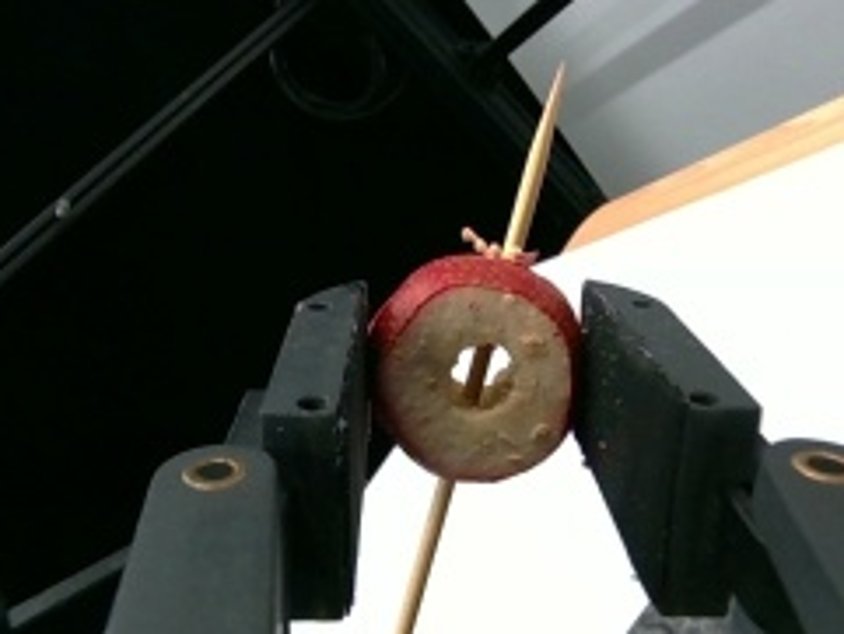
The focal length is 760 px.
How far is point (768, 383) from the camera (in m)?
0.28
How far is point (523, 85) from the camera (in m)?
1.50
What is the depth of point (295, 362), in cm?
8.2
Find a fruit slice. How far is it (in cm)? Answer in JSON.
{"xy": [471, 302], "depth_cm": 9.1}
